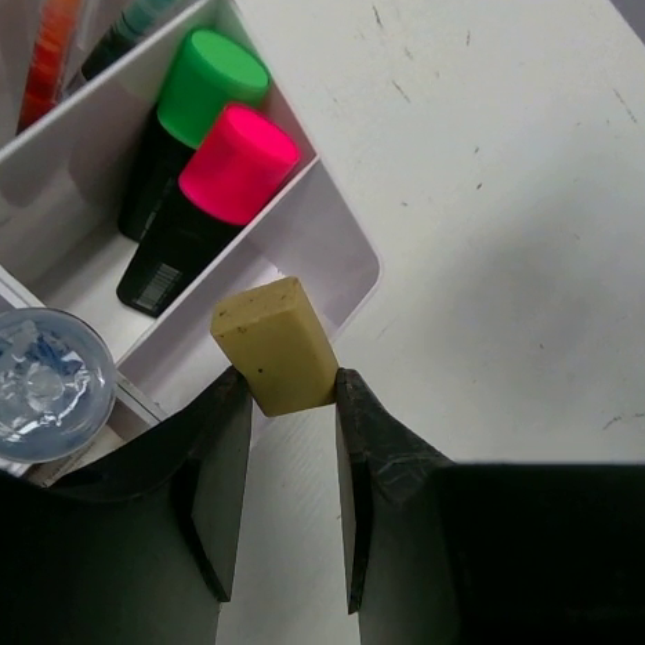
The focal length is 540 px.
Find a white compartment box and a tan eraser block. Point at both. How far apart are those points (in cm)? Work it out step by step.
White compartment box: pixel (39, 203), depth ≈ 15.7 cm
Tan eraser block: pixel (265, 328), depth ≈ 12.4 cm
Gap in the image plane ≈ 7.8 cm
Depth gap = 15.7 − 12.4 = 3.3 cm
Distance = √(gap in the image plane² + depth gap²) = √(7.8² + 3.3²) = 8.5 cm
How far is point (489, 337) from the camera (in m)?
0.30
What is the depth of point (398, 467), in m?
0.08
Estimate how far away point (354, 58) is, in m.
0.29
